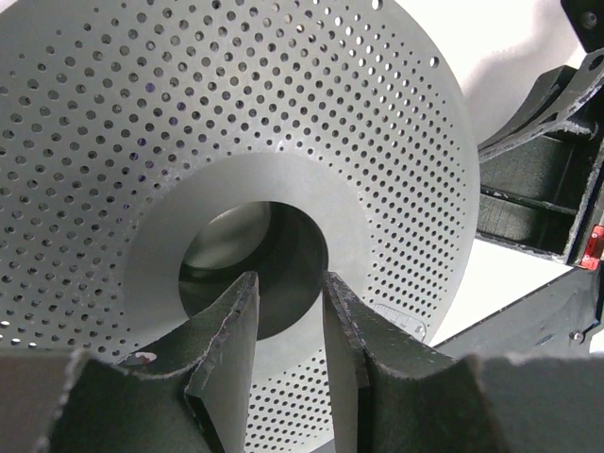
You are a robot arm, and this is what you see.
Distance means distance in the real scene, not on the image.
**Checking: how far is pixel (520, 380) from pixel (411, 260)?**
14.2 cm

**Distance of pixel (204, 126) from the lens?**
11.7 cm

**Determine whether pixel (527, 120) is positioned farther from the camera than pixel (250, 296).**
Yep

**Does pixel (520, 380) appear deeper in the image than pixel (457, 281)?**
Nope

